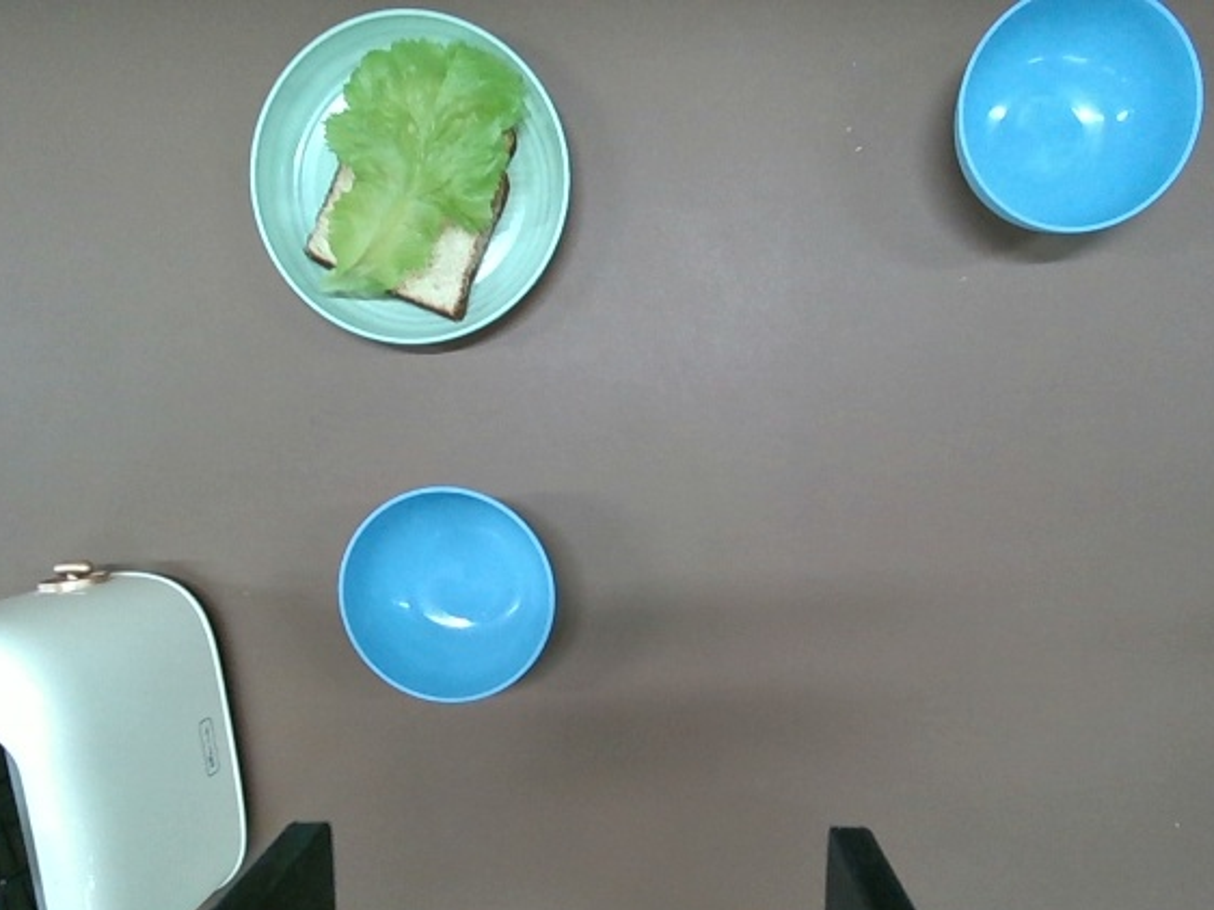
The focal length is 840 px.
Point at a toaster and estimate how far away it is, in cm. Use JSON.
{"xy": [91, 777], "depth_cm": 43.5}
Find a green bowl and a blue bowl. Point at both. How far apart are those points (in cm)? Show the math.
Green bowl: at (292, 161), depth: about 52.9 cm
Blue bowl: at (1078, 98), depth: about 50.5 cm
Difference across the image: about 48.9 cm
Depth difference = 52.9 - 50.5 = 2.4 cm
Total distance = sqrt(difference across the image^2 + depth difference^2) = sqrt(48.9^2 + 2.4^2) = 49.0 cm
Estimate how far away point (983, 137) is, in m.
0.508
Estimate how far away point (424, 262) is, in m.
0.521
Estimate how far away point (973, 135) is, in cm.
50.4
